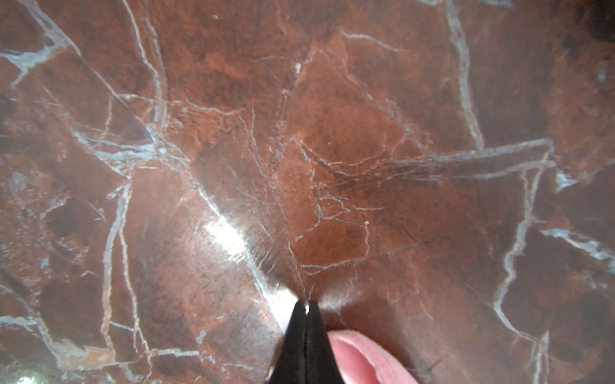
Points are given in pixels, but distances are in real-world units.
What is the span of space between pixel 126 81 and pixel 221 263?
0.079m

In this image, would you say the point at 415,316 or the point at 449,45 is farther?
the point at 415,316

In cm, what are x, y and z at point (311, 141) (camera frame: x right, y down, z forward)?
(0.2, -1.8, 8.5)

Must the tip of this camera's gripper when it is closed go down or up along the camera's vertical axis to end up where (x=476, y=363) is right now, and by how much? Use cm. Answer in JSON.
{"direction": "down", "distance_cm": 2.6}

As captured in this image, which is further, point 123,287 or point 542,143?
point 123,287

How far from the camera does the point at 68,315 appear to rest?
0.362 ft

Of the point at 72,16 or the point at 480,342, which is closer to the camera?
the point at 72,16

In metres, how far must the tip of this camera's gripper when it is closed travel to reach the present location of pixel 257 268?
0.028

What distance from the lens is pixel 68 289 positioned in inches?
4.21

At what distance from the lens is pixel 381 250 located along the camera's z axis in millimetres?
93

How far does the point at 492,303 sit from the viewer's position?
0.095 m

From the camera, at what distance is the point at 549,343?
9.8 cm

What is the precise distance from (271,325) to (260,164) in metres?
0.073

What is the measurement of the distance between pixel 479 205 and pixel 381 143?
46 mm

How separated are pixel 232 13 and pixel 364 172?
0.238 feet

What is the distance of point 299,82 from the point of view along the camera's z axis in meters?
0.080

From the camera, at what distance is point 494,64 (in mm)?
75

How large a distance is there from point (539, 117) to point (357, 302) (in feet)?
0.320

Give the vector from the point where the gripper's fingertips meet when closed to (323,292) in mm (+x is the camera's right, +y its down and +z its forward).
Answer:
(9, -8, 5)

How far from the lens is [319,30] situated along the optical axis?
0.250 feet

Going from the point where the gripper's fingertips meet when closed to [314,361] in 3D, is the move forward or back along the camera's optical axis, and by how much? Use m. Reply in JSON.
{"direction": "back", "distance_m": 0.032}

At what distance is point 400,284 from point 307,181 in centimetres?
5.9

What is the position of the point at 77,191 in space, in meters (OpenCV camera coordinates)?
(-0.101, 0.000, 0.095)

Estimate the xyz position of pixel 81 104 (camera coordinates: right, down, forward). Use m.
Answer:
(-0.091, -0.033, 0.087)

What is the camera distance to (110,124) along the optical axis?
0.288ft
